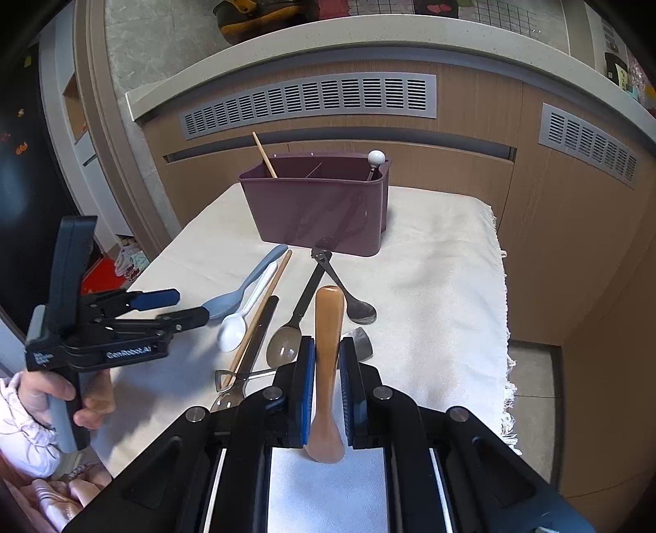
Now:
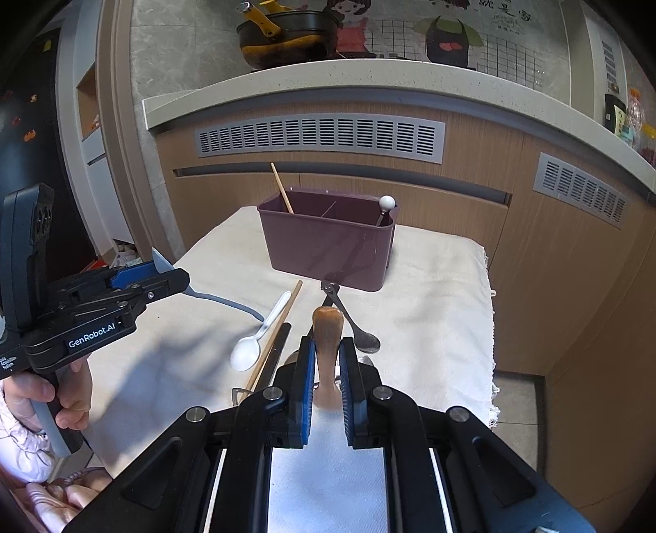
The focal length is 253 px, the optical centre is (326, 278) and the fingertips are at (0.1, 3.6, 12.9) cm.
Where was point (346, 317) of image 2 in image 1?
[339, 287]
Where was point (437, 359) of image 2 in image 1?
[442, 329]
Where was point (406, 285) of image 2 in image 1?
[405, 247]
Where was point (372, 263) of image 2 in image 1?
[364, 225]
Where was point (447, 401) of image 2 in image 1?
[454, 379]
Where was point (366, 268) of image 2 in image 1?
[360, 232]
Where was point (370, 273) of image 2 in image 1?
[365, 236]
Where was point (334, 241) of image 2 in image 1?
[324, 207]
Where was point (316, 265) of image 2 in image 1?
[306, 233]
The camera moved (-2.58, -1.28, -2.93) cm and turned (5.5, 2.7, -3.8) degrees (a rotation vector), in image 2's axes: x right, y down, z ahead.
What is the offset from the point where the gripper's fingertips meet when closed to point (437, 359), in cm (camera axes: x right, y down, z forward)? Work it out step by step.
Same point in image 1: (442, 329)
Lens distortion: too large to triangulate
Depth by eye ≈ 24.9 cm
Right of the camera ≈ 12.2 cm
Down from the camera ≈ 8.9 cm
From the fingertips = (right, down, depth) - fingertips = (12.2, 8.9, 24.9) - (0.1, 3.6, 12.9) = (12.1, 5.3, 12.0) cm
Is that point where the fingertips would close? no
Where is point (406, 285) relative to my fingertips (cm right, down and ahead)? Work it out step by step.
Same point in image 1: (405, 247)
Lens distortion: small
Corrected for the turn = (405, 247) rotated by (-5.5, -2.7, 3.8) degrees = (393, 276)
Shift in x = 393 - 406 = -13 px
Pixels from centre = 393 - 326 = 67 px
Depth = (focal length * move right - pixels from centre * move ahead) / shift = (253 * (-2.58) - 67 * (-2.93)) / (-13) = (-652.74 - (-196.31)) / (-13) = -456.43 / (-13) = 35.1 cm
Right of the camera ≈ 11.6 cm
Down from the camera ≈ 1.0 cm
From the fingertips = (right, down, depth) - fingertips = (11.6, 1.0, 35.1) - (0.1, 3.6, 12.9) = (11.5, -2.6, 22.2) cm
Is that point where the fingertips would close? no
